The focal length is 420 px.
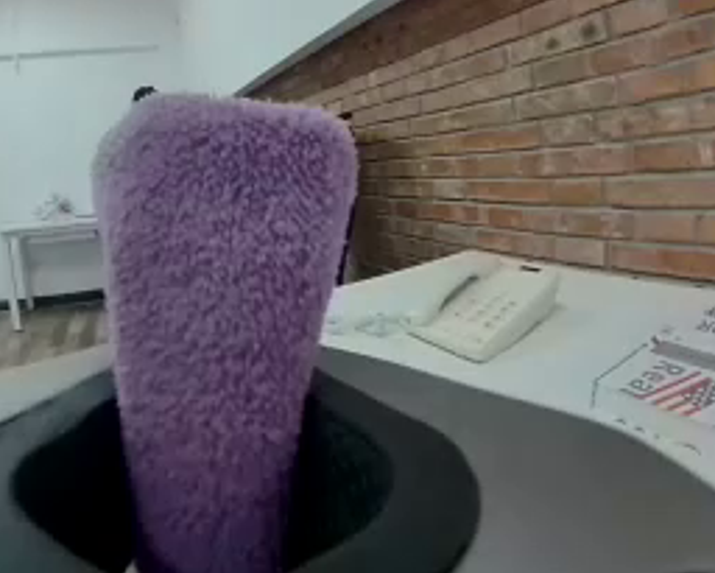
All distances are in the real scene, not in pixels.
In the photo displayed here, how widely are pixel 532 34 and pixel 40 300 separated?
3.605m

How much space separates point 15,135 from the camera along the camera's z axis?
7.952 feet

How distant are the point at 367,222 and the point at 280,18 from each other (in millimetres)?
836

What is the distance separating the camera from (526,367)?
23.46 inches

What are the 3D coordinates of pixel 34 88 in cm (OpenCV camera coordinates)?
(-249.2, -142.1, 239.4)

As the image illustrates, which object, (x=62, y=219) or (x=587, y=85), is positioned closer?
(x=587, y=85)

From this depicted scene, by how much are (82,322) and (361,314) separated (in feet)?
8.955

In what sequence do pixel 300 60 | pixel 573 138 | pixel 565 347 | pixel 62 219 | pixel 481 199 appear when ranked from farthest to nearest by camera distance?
pixel 62 219 > pixel 300 60 > pixel 481 199 > pixel 573 138 > pixel 565 347

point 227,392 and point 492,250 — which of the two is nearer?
point 227,392

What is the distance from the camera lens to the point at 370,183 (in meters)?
1.445

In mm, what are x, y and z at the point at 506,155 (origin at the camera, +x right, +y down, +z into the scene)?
(350, -276, 964)

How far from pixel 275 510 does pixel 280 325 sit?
44 mm

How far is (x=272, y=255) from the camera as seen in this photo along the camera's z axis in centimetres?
6.6

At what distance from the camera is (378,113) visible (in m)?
1.298

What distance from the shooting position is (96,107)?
2699 mm

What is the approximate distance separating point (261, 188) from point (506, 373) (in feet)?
1.892

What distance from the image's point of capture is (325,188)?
6.8 centimetres

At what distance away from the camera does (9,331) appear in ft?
8.083

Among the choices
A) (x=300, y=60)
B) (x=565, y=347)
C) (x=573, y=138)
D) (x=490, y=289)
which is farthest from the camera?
(x=300, y=60)

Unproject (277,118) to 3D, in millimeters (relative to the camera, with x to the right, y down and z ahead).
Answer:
(-12, -26, 62)

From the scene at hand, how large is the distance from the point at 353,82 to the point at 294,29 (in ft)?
0.953

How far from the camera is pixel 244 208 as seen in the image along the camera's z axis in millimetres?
62

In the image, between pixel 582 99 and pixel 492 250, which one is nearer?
pixel 582 99
